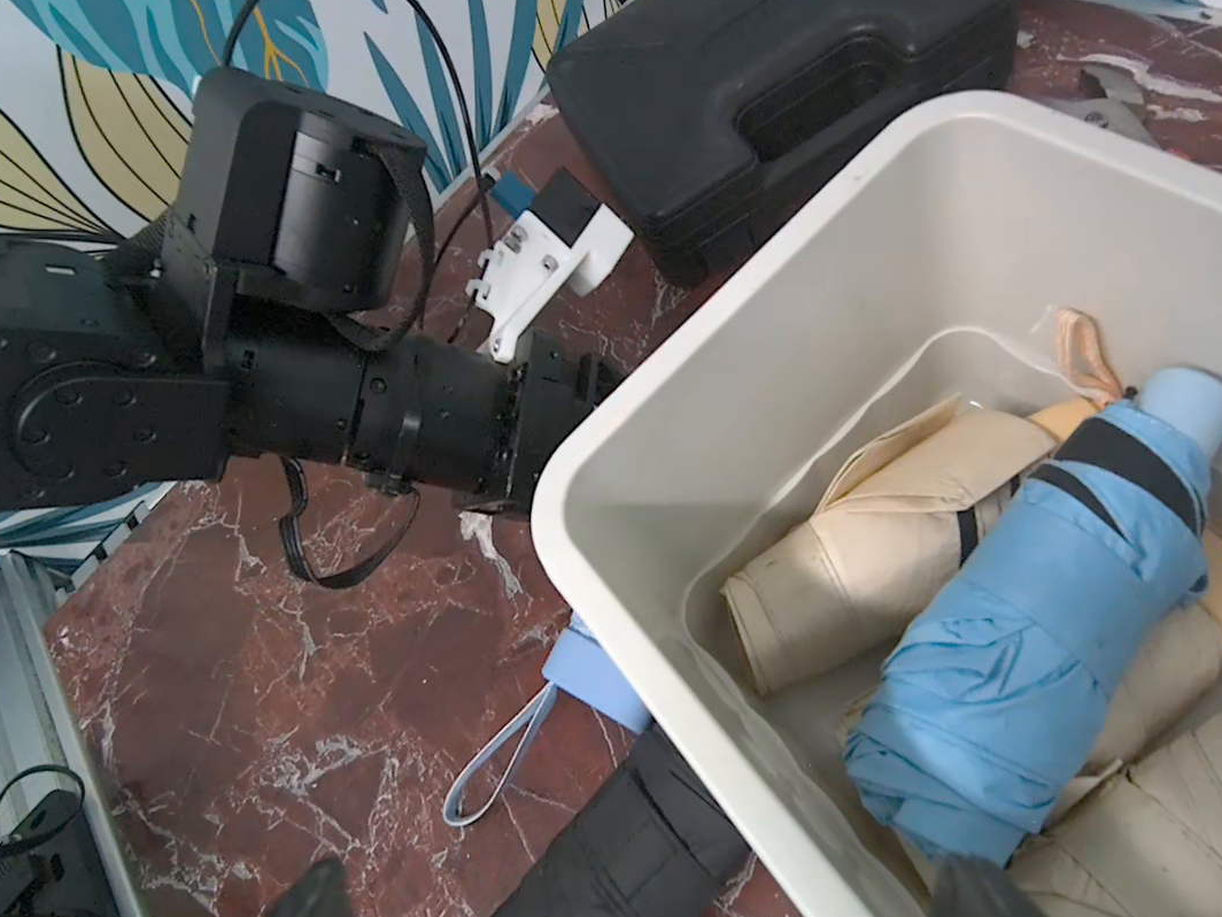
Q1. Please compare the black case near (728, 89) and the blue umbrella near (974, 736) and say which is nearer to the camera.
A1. blue umbrella

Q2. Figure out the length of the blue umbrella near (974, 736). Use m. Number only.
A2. 0.167

